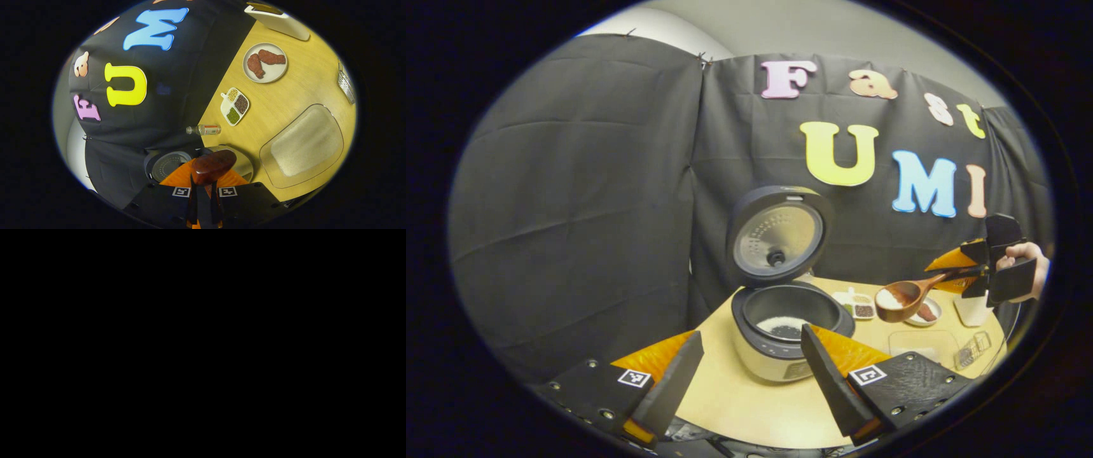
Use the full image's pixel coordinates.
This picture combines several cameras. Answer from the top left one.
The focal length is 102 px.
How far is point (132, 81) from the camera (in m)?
0.460
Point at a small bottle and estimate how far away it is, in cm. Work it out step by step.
Position in the image: (204, 129)
Edge pixels: (185, 129), (221, 129)
Apparent size = 221 - 185 = 36 px
True size: about 19.8 cm
Depth = focal length * true size / apparent size = 102 * 19.8 / 36 = 56.1 cm
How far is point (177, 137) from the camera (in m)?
0.853
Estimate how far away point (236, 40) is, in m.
0.426
